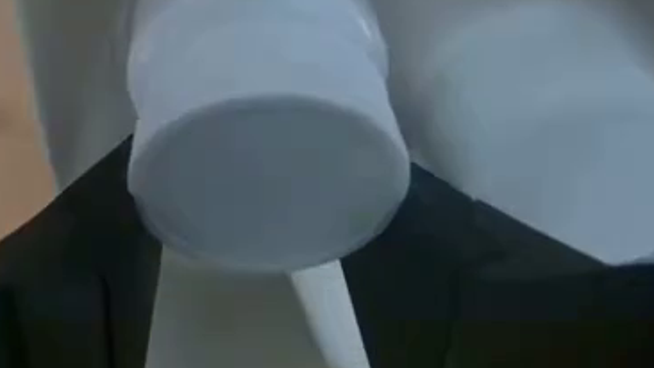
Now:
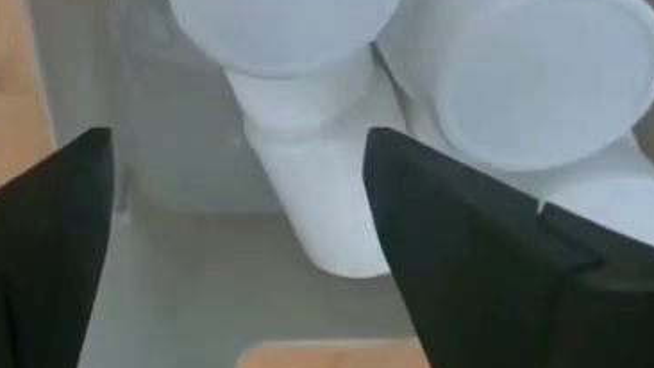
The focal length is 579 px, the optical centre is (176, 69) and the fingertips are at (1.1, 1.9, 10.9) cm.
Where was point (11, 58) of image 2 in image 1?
[10, 107]
